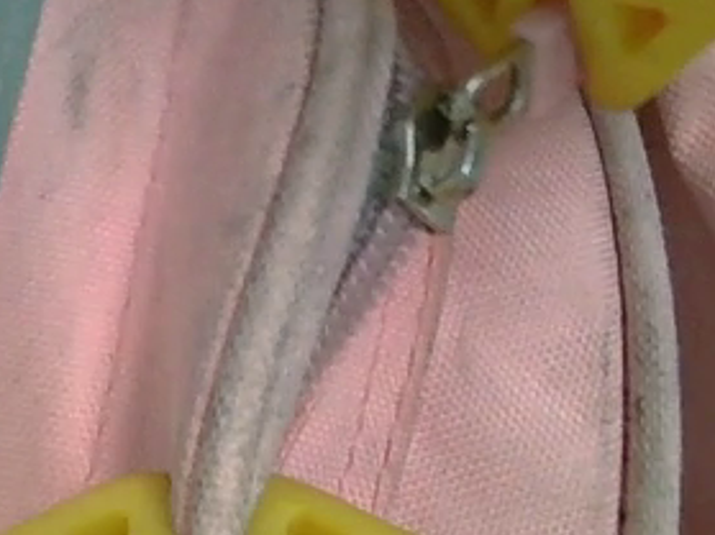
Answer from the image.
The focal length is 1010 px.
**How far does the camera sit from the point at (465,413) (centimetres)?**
10.8

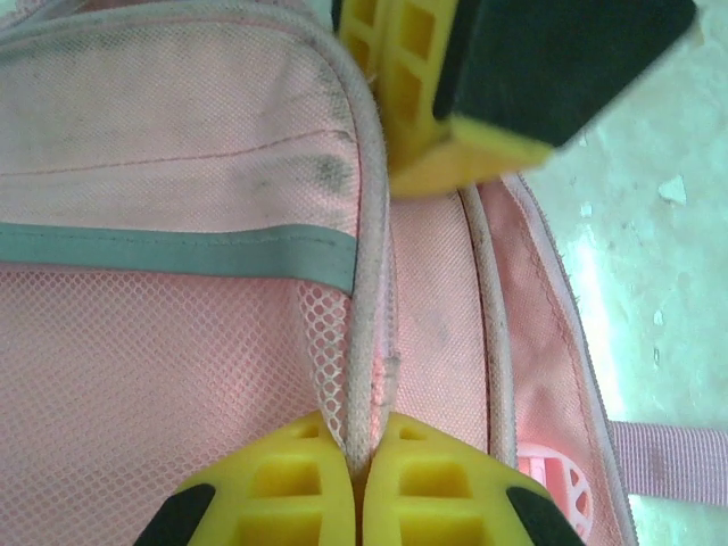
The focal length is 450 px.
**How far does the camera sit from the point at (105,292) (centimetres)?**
10.8

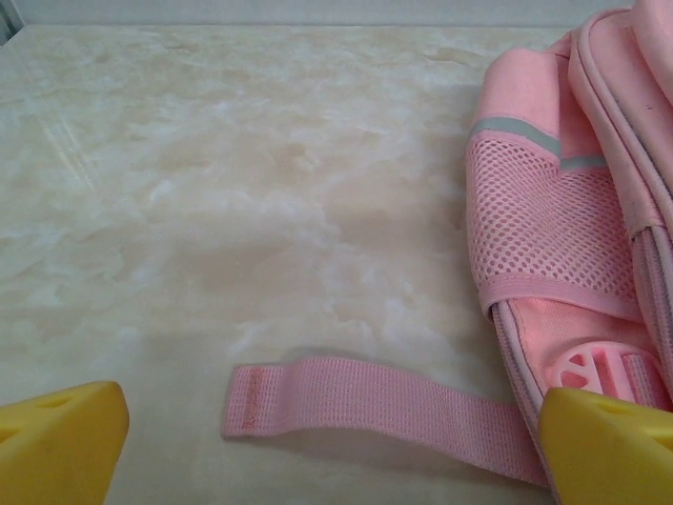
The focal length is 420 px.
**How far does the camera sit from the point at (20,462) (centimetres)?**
6.5

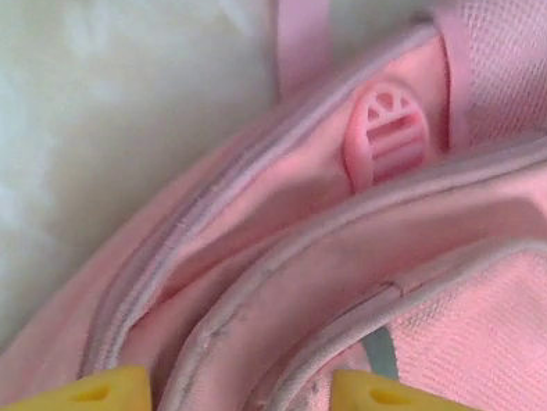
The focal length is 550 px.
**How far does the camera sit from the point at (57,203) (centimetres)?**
17.1

